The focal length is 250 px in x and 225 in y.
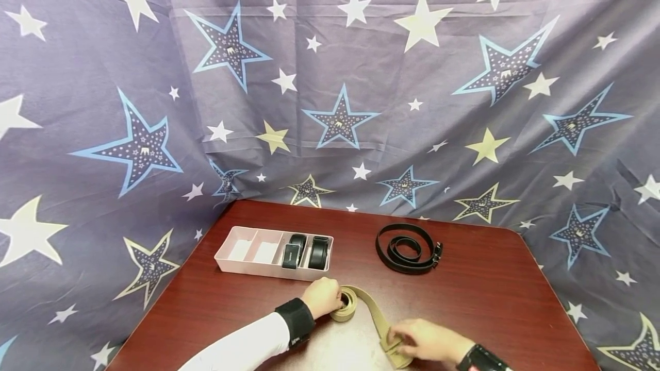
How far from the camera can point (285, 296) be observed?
62.4cm

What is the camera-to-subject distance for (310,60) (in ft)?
1.834

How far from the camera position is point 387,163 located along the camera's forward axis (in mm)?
713

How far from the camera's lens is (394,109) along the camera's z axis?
65.0cm

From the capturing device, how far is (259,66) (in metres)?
0.593

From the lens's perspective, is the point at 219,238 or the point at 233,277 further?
the point at 219,238

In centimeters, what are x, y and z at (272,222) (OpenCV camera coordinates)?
(-22.2, 13.1, 81.0)

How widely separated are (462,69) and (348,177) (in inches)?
17.10

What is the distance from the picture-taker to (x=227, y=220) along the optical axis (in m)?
0.805

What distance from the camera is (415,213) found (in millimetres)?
859

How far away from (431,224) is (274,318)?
615 millimetres

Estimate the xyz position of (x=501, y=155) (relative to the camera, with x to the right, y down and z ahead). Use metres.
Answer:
(0.401, -0.085, 0.633)

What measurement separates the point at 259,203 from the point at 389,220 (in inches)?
18.34

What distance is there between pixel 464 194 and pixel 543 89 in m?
0.343

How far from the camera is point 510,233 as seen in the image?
0.834 meters

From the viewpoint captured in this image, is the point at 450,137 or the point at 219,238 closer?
the point at 450,137

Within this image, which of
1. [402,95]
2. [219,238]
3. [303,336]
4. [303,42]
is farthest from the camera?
[219,238]

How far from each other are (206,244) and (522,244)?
0.973 meters

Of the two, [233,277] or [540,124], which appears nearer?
[540,124]

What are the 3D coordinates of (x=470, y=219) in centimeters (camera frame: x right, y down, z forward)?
(43.3, 12.6, 84.7)

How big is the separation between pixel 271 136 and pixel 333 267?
1.486 feet

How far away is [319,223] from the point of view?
831 mm

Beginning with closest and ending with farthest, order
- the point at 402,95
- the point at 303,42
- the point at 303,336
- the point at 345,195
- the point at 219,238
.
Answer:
1. the point at 303,336
2. the point at 303,42
3. the point at 402,95
4. the point at 219,238
5. the point at 345,195
